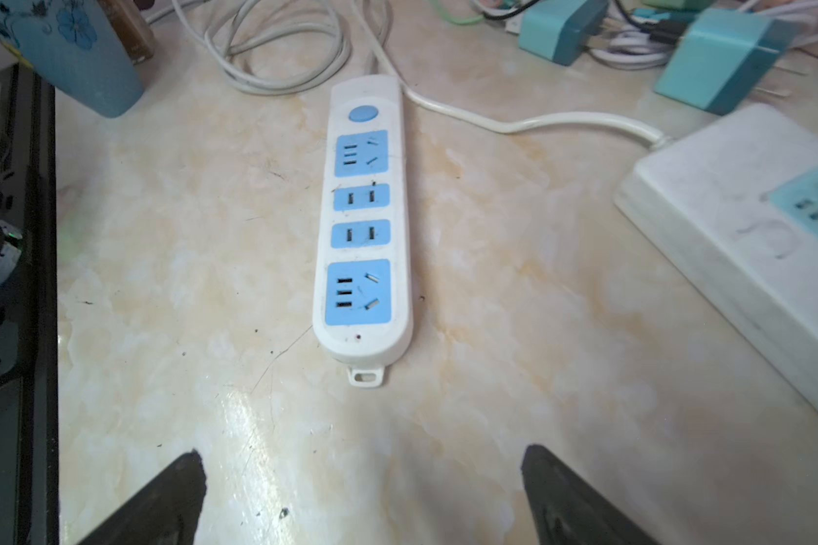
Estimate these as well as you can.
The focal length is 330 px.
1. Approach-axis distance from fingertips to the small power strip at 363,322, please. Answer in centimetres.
7.5 cm
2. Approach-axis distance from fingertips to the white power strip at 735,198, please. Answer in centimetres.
9.1 cm
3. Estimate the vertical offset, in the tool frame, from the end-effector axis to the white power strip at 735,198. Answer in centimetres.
4.9 cm up
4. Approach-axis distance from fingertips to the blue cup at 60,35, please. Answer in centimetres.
24.9 cm
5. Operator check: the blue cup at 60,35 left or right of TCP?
left
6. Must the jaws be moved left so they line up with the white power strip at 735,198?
no
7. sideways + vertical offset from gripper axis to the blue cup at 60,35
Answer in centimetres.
23.1 cm left and 13.1 cm up
